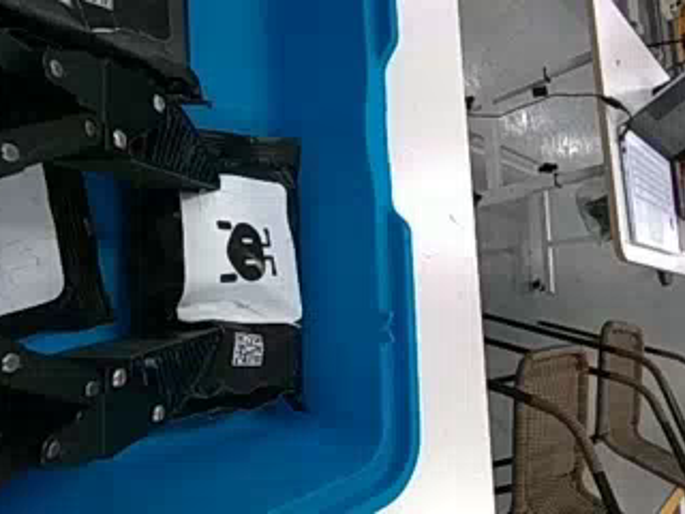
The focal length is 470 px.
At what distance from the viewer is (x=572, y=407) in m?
1.256

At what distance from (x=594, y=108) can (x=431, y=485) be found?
3288mm

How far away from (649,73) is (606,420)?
1.043 meters

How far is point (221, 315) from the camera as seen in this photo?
19.7cm

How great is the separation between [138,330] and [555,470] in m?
1.337

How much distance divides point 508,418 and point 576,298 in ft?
2.965

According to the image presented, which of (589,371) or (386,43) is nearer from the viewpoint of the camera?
(386,43)

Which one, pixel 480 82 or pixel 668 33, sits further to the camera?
pixel 668 33

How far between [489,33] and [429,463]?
221.3 centimetres

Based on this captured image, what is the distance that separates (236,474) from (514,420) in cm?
105.6

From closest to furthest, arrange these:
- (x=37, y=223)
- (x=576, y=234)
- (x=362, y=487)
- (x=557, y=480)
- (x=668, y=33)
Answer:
(x=37, y=223), (x=362, y=487), (x=557, y=480), (x=576, y=234), (x=668, y=33)

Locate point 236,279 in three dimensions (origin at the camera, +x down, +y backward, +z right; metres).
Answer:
(0.010, -0.201, -0.045)

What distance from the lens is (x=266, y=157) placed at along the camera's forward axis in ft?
0.743

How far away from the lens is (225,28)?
0.244 metres

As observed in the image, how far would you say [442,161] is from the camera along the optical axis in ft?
1.225

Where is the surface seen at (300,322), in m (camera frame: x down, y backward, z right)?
(0.032, -0.232, -0.020)

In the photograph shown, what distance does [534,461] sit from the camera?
1.149 metres

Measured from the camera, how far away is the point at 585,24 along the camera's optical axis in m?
2.982

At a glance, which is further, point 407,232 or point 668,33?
point 668,33

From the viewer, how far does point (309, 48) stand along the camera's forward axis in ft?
0.793

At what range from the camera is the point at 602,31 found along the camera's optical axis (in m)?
0.929

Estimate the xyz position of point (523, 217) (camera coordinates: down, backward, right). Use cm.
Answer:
(-18.3, -209.4, 83.3)

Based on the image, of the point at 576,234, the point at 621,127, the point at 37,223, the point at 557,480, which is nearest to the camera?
the point at 37,223
